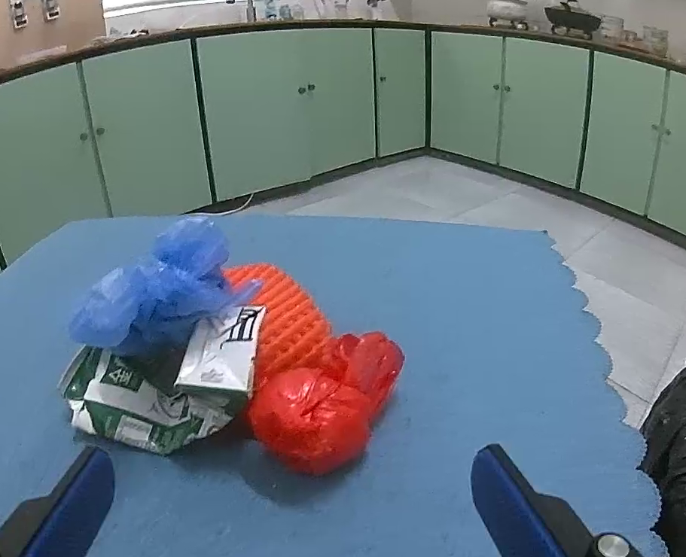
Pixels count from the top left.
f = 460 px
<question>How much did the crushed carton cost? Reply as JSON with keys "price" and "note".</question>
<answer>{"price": null, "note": "can't tell the cost from the photo"}</answer>
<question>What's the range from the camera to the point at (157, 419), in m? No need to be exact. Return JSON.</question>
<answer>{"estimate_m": 0.23}</answer>
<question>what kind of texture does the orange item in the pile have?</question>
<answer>Raised criss-cross netting pattern</answer>
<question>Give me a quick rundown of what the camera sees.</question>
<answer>A small pile of crumpled bags and packaging sits on a blue surface, with two gripper fingers at the bottom edge of the view. Behind it, a curved row of cabinets runs around a room with a pale tiled floor. Assorted items sit on the counter above the cabinets.</answer>
